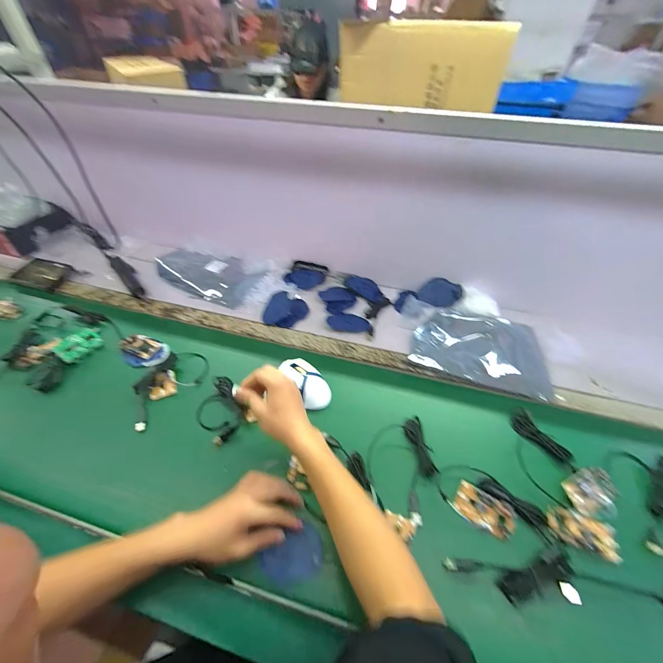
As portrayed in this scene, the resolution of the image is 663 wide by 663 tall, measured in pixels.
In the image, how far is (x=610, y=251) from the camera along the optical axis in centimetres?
69.6

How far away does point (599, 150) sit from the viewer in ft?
1.754

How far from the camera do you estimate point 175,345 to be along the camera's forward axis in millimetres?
684

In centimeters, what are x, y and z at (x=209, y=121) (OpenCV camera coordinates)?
(-27.6, -47.7, 67.2)

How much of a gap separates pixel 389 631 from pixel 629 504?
1.536 ft

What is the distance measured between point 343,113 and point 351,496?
0.682m

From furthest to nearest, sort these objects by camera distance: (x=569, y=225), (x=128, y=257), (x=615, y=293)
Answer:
(x=128, y=257) > (x=615, y=293) > (x=569, y=225)

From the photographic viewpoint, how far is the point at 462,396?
1.943ft

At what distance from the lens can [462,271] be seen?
32.94 inches

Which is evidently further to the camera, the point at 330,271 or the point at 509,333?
the point at 330,271

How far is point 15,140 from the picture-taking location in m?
0.871

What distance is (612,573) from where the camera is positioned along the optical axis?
0.401m

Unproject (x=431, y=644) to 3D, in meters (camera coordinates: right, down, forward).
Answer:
(0.085, 0.264, 0.250)

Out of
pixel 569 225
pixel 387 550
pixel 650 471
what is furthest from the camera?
pixel 569 225

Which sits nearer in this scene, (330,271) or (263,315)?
(263,315)

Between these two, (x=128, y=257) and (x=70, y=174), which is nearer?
(x=70, y=174)

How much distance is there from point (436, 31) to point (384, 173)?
2.580ft

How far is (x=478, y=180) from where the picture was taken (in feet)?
2.052

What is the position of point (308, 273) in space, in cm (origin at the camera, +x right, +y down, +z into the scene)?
(-6.8, -17.1, 86.8)

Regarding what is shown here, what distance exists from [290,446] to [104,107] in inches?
36.88

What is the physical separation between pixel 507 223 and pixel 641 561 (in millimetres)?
649

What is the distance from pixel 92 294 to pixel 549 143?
1113 millimetres

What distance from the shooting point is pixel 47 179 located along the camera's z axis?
0.954m
